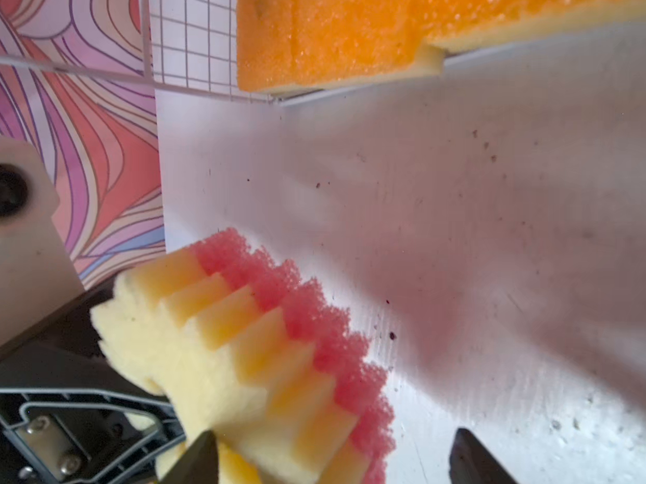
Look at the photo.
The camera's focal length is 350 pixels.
Before approaching the sponge @ (225, 335), the arm must first move 2.8cm to the left and 2.2cm up.
From the look of it, the sponge @ (225, 335) is 10.0cm from the camera.
